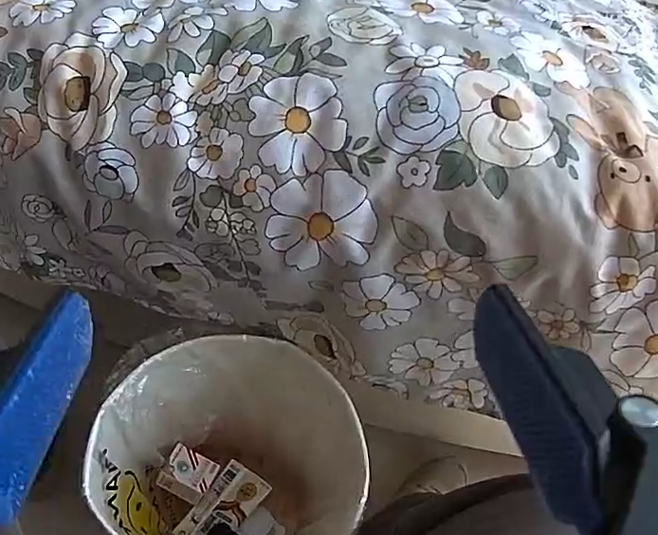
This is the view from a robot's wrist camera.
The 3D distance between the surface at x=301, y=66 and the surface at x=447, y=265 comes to 7 inches.
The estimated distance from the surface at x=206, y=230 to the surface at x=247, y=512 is 15 inches.
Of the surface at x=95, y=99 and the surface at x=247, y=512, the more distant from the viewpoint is the surface at x=247, y=512.
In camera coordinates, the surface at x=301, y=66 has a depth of 16 inches.
